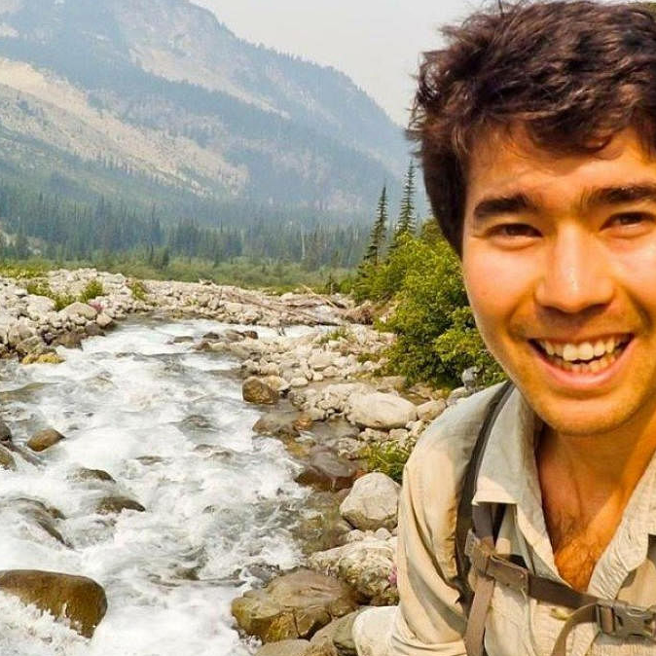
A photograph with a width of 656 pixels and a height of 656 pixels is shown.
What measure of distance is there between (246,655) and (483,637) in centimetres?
511

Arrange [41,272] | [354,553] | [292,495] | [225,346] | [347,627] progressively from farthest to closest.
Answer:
[41,272]
[225,346]
[292,495]
[354,553]
[347,627]

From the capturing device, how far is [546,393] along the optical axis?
1176mm

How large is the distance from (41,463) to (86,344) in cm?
1023

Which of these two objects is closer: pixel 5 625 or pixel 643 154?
pixel 643 154

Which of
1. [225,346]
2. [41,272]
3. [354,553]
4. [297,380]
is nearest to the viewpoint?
[354,553]

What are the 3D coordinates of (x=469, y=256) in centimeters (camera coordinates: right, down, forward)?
(23, -11, 126)

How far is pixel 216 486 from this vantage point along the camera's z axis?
10.0 meters

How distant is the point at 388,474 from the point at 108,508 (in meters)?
3.48

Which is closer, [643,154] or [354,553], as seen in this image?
[643,154]

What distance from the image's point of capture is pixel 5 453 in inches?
401

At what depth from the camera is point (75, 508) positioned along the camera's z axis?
8.94 m

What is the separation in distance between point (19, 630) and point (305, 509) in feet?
12.9

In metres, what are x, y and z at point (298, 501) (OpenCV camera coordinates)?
(-0.37, 2.20, 9.60)

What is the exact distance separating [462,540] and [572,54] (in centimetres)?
82

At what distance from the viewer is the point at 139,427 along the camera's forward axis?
12728 millimetres

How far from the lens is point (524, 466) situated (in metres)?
1.30

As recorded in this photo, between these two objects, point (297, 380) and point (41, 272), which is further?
point (41, 272)

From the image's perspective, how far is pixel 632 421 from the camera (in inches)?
46.4

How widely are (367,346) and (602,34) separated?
725 inches

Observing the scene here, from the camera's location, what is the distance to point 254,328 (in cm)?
2614

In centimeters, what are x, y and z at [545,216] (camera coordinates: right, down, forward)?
(32, -16, 118)

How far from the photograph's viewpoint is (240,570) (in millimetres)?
7591
